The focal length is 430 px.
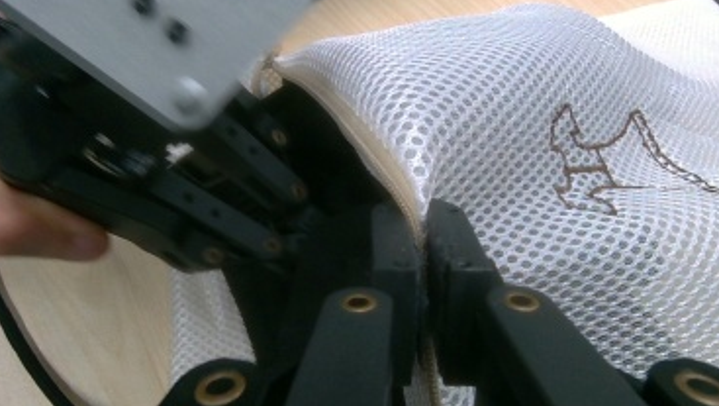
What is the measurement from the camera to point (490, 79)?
6.17 inches

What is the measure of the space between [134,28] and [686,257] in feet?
0.610

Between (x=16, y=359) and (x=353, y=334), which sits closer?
(x=353, y=334)

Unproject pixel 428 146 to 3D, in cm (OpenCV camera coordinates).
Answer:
(1.9, -1.6, 11.6)

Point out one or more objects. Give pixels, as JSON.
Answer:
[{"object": "white mesh laundry bag", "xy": [569, 77]}]

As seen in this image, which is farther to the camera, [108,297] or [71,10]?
[108,297]

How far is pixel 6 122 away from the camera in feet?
0.350

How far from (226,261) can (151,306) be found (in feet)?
0.339

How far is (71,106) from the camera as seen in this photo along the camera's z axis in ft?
0.364

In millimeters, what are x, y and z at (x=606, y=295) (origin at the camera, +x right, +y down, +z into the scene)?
(83, 31, 139)

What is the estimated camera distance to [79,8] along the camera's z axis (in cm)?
7.4

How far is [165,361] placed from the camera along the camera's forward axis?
211mm

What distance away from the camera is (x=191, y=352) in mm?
205

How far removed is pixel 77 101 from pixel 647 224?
19.0 cm

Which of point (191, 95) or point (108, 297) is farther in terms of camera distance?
point (108, 297)

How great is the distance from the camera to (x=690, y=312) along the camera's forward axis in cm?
14.9

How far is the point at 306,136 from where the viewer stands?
0.173 metres

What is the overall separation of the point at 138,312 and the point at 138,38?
0.595ft
